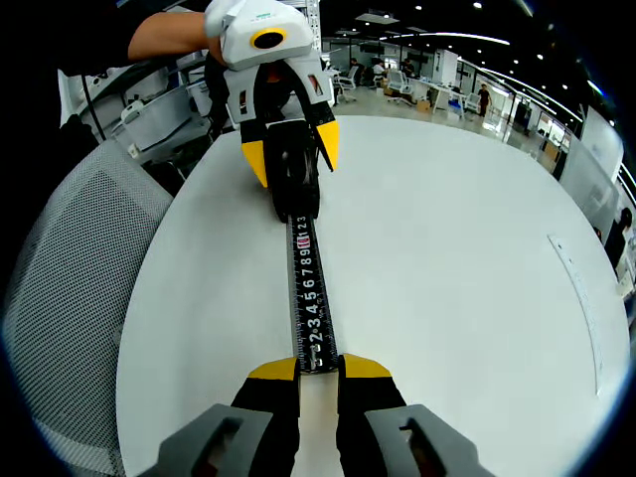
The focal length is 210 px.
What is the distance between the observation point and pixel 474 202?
0.206 meters

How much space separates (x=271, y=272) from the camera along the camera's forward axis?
16.3 centimetres

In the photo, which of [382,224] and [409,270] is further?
[382,224]

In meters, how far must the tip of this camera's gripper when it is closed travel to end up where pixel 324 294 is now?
0.037

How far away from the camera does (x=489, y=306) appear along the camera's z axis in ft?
0.423

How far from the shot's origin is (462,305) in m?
0.133

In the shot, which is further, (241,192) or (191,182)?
(191,182)

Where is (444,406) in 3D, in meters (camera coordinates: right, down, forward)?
(0.081, 0.100, 0.092)

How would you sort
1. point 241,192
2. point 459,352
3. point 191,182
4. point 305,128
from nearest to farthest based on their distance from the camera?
1. point 459,352
2. point 305,128
3. point 241,192
4. point 191,182

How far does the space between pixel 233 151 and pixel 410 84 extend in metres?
4.687

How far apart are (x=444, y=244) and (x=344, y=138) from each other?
26.9 cm

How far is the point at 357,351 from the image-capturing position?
12.3 cm

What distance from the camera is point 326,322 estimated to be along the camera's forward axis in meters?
0.123

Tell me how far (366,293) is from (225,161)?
12.36 inches

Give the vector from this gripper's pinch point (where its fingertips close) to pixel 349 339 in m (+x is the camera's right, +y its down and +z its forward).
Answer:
(0.015, -0.006, 0.003)

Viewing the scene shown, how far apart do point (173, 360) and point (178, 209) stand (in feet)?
0.646

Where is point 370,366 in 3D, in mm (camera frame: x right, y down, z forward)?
(24, 54, 89)

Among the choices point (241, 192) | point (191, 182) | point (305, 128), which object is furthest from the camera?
point (191, 182)

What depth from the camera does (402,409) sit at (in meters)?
0.054

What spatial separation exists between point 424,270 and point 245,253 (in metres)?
0.151

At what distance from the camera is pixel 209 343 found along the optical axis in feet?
0.419

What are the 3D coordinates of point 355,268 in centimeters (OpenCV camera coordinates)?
(2.7, 1.2, 16.0)

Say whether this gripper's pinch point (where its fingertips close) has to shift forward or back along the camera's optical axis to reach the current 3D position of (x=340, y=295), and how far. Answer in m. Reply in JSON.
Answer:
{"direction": "forward", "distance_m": 0.023}

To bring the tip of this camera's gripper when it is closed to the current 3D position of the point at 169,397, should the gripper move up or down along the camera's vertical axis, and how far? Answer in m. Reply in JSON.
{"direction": "down", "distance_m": 0.046}

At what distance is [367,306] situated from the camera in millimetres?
141

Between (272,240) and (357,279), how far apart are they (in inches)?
3.18

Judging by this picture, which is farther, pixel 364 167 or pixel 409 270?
pixel 364 167
